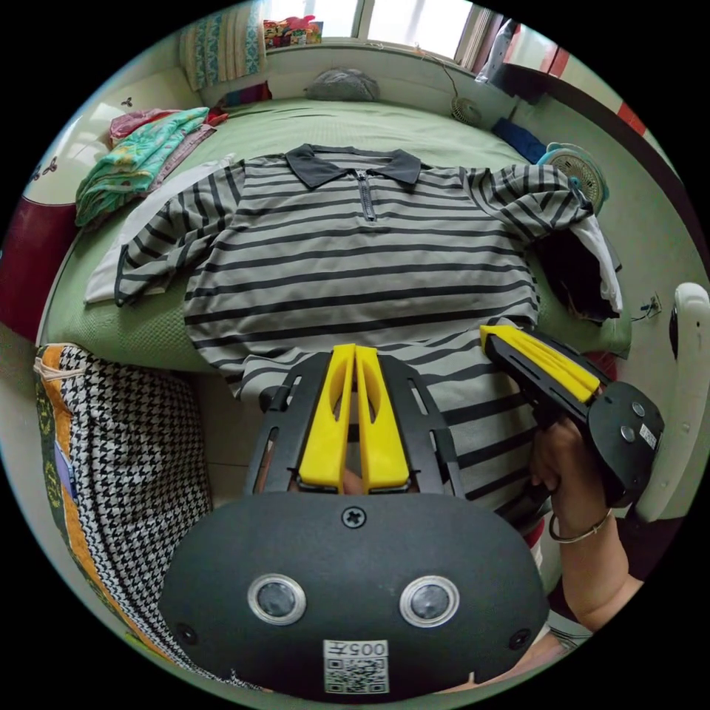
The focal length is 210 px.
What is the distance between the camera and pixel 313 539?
0.136 feet

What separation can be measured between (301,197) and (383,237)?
157 mm

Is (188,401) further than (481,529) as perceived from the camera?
Yes

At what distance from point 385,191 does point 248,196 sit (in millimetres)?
236

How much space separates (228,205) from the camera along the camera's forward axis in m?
0.246

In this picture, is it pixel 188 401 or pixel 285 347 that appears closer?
pixel 285 347

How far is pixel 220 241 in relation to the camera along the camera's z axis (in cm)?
23.5

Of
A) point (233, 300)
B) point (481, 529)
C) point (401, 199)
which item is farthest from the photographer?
point (401, 199)

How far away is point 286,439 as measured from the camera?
72 mm

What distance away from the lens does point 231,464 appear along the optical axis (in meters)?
0.570

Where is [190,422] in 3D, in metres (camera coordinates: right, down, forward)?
(-0.523, 0.191, 0.504)

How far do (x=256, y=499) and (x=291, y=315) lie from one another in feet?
0.751

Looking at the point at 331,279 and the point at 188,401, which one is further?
the point at 188,401

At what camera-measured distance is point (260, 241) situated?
252mm

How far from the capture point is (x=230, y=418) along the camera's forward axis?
59.5cm

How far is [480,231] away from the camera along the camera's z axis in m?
0.280

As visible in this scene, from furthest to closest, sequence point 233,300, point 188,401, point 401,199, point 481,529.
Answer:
1. point 188,401
2. point 401,199
3. point 233,300
4. point 481,529

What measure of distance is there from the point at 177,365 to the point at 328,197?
1.199 feet

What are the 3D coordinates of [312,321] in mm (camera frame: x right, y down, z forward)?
(-57, -50, 252)

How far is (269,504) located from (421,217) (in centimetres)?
39.0

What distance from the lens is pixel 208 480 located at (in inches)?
21.43

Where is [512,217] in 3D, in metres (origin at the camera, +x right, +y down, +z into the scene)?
(0.279, -0.260, 0.256)

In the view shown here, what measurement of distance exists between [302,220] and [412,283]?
191 mm
